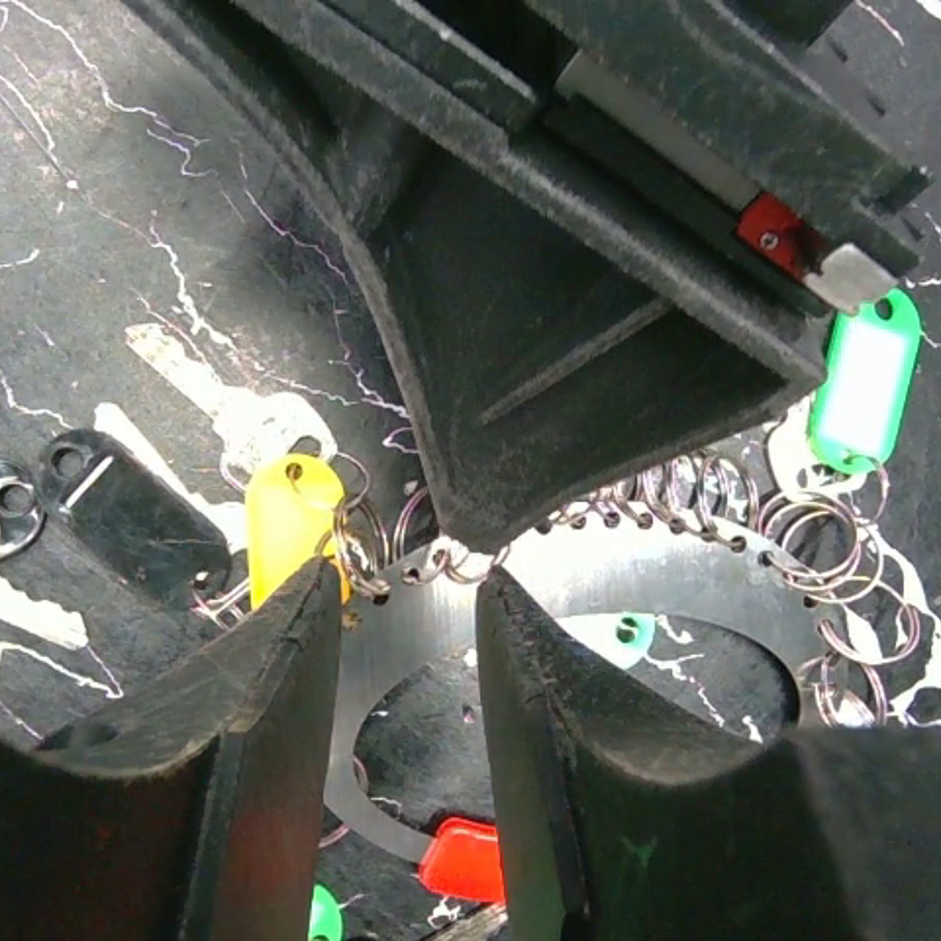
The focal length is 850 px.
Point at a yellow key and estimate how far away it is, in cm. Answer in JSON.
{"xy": [291, 518], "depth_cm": 19.1}
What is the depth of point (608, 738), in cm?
7.3
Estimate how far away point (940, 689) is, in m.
0.215
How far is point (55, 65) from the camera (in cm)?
18.6
